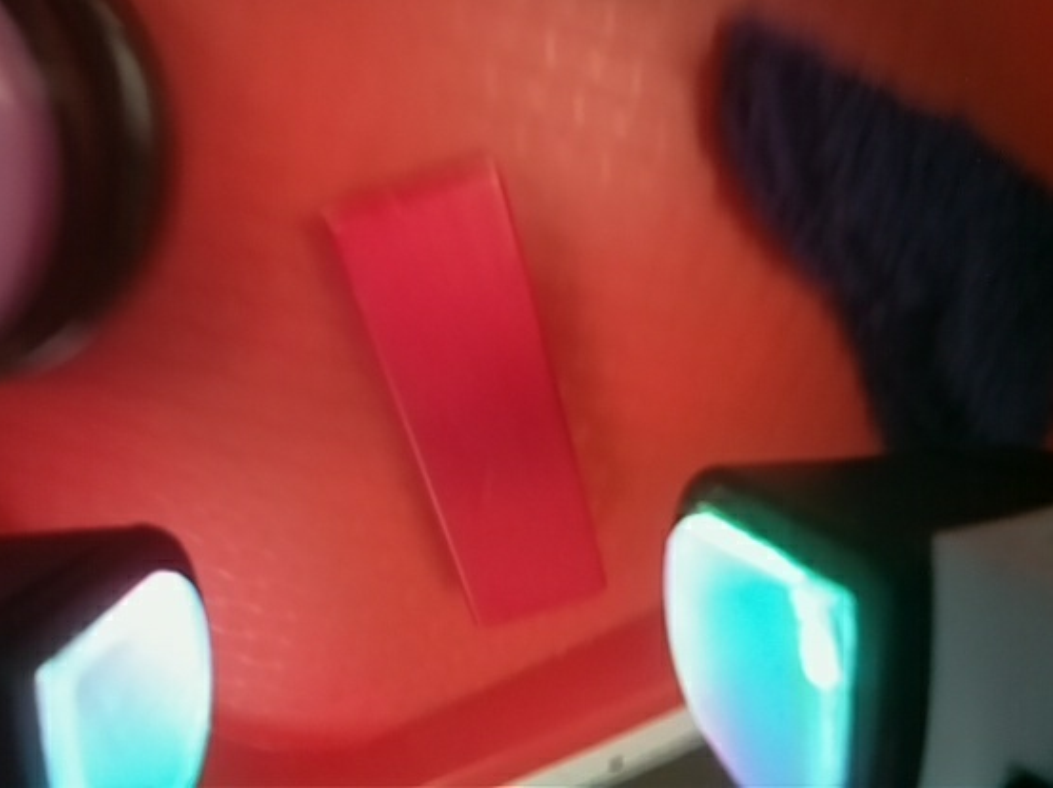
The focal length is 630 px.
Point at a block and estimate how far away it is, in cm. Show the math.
Pixel: (469, 387)
Endpoints: (400, 419), (551, 371)
Size in pixels = sqrt((551 - 400)^2 + (419 - 371)^2) = 158 px
Actual size ≈ 3.1 cm
Depth = focal length * actual size / size in pixels = 630 * 3.1 / 158 = 12.4 cm
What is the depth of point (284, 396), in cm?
12.8
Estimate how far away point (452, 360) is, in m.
0.12
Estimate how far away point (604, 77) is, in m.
0.12
